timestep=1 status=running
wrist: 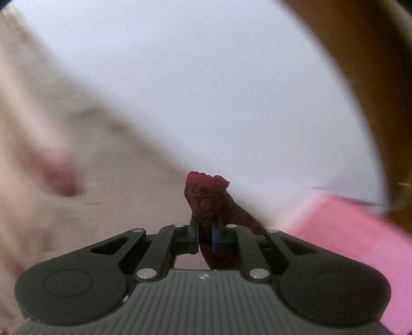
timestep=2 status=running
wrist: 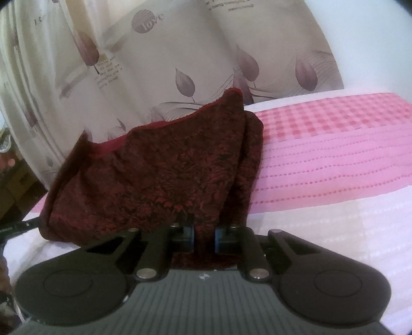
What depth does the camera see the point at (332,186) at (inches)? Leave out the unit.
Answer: 6.4
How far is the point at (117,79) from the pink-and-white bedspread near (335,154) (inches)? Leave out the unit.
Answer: 24.2
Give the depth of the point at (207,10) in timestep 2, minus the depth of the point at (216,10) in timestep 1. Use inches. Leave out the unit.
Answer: 3.1
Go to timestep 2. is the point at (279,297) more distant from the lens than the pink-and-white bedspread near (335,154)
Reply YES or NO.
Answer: NO
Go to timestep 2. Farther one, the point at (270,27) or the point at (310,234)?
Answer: point at (270,27)
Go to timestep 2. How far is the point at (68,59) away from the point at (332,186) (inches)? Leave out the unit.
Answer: 33.8
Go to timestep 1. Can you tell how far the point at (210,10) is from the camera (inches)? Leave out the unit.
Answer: 10.6
